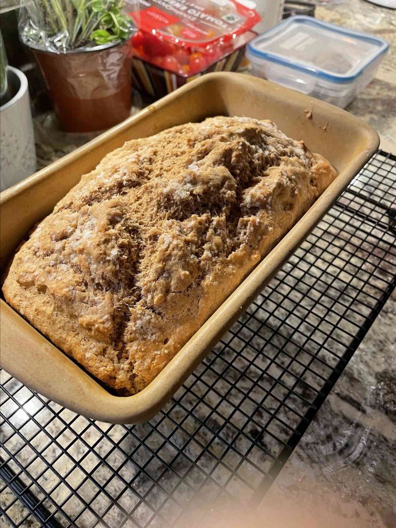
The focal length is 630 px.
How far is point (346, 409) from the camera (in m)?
0.564
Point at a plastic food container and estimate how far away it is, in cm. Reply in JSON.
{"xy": [317, 58], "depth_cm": 80.1}
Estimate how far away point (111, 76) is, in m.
0.695
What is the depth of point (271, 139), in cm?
57.2
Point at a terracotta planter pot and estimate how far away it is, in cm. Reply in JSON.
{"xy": [89, 85], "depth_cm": 69.1}
